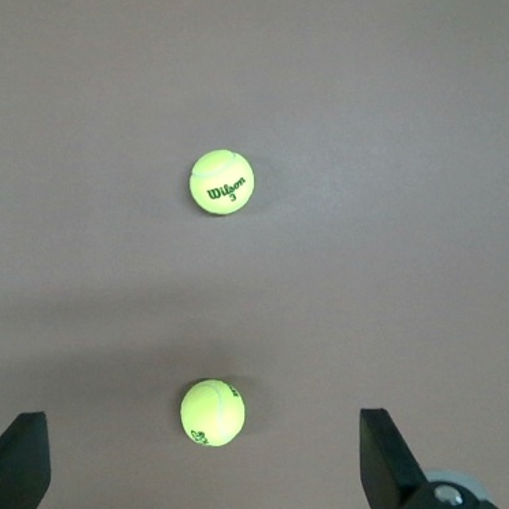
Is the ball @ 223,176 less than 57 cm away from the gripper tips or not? Yes
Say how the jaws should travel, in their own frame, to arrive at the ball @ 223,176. Left: 0.2 cm, up: 6.7 cm, forward: 38.0 cm
